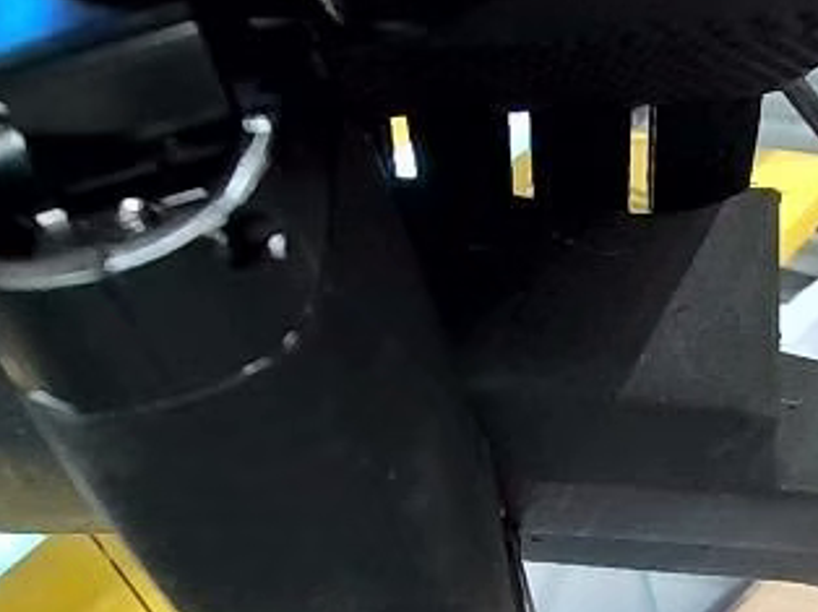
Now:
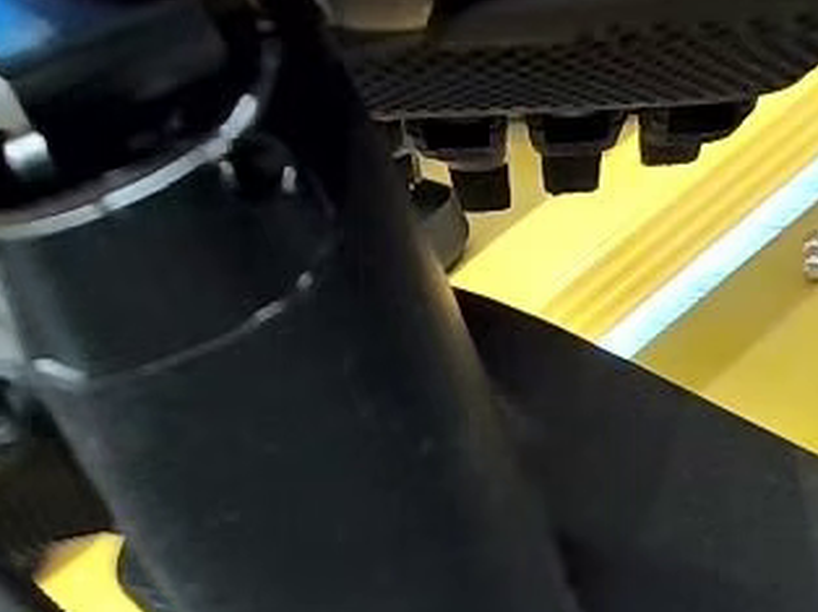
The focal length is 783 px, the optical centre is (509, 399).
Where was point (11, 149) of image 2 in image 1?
on the gripper
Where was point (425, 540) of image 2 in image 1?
on the gripper
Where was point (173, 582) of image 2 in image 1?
on the gripper
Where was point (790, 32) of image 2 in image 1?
on the gripper
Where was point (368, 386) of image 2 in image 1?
on the gripper
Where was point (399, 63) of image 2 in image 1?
on the gripper
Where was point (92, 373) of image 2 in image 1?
on the gripper
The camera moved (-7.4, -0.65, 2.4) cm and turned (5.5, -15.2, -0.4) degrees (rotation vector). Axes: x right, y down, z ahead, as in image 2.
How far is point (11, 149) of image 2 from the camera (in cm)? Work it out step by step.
Match in image 1: it moves with the camera, so can't triangulate
Depth by eye ≈ 5.2 cm
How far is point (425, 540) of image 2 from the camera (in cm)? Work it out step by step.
Match in image 1: it moves with the camera, so can't triangulate
Depth by eye ≈ 6.8 cm
